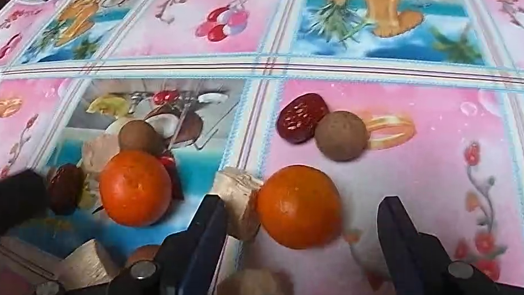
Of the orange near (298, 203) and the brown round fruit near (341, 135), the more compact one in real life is the brown round fruit.
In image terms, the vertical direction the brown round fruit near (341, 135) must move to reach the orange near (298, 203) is down.
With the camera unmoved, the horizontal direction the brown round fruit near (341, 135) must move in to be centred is left.
